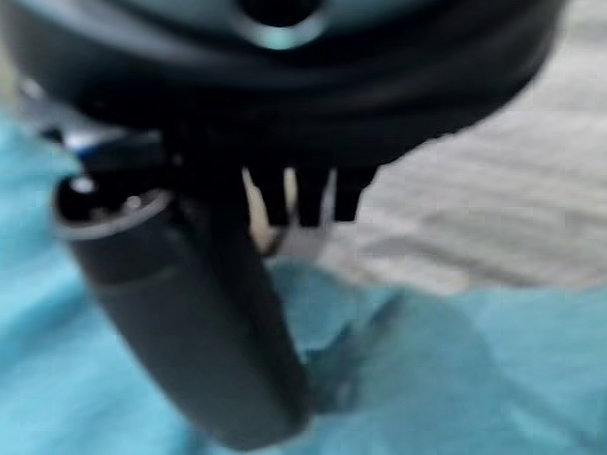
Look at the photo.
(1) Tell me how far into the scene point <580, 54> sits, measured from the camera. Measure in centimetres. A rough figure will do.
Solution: I'd say 26 centimetres.
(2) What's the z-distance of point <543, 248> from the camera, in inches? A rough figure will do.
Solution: Depth: 9 inches.
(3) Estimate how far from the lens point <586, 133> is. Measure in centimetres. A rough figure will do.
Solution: Its depth is about 24 centimetres.
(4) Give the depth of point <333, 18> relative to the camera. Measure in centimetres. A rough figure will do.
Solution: Roughly 4 centimetres from the viewpoint.
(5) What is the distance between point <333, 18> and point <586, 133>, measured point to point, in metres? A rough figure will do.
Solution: ~0.30 metres
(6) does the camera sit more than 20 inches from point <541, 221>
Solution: No
